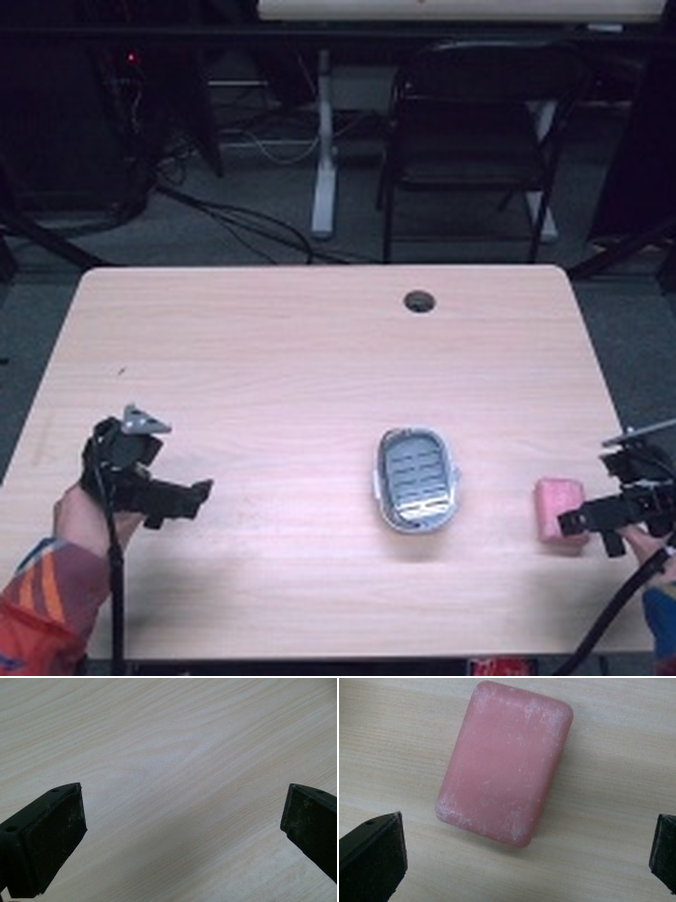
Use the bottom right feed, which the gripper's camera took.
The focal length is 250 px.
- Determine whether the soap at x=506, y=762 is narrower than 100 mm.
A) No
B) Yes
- B) Yes
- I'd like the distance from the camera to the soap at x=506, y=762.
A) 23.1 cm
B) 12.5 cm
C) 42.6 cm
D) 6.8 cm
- B) 12.5 cm
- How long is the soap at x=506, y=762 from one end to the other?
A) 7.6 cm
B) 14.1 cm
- A) 7.6 cm
